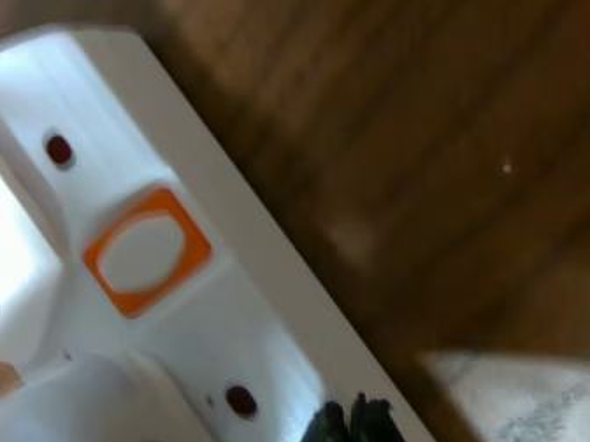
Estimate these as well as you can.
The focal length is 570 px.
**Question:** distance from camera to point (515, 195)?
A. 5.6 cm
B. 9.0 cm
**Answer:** B

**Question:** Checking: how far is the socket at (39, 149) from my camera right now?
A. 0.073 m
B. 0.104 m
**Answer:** B

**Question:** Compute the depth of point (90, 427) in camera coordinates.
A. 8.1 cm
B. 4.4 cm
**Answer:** A

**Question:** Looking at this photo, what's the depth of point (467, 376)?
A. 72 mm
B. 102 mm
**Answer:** B

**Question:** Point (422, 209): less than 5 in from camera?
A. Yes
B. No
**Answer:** A

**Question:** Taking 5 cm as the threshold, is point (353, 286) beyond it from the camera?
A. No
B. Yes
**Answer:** B

